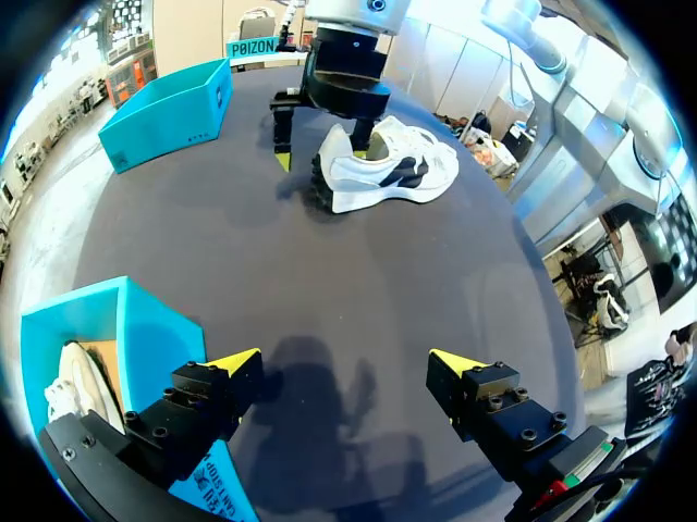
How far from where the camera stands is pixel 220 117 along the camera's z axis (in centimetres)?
40.5

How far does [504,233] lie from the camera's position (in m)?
0.390

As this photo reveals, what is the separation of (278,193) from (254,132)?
219mm

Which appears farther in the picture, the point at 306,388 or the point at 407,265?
the point at 407,265

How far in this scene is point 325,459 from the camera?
18.4 centimetres

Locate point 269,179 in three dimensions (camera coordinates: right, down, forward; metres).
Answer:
(-0.129, -0.144, 0.352)

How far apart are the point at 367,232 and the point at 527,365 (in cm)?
34.8

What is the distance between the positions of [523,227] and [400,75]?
2.252 metres

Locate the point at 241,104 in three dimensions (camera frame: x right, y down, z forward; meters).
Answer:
(-0.300, -0.458, 0.484)

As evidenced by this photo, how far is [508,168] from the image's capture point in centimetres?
177.6

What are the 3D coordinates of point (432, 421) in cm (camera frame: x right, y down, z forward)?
(10.4, 18.9, 21.9)

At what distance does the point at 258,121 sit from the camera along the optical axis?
44.3cm

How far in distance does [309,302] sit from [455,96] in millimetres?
2894

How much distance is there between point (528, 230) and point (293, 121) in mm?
847

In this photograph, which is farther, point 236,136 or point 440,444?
point 236,136

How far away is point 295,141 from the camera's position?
41.3 centimetres

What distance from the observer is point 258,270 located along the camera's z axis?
10.89 inches

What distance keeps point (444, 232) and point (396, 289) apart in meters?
0.146

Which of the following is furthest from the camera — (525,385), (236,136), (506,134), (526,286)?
(506,134)

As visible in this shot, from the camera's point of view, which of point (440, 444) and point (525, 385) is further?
point (525, 385)

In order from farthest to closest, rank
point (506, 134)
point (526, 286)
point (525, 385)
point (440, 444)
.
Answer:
point (506, 134) → point (526, 286) → point (525, 385) → point (440, 444)

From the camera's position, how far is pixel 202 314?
237mm

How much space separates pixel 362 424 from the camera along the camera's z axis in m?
0.210
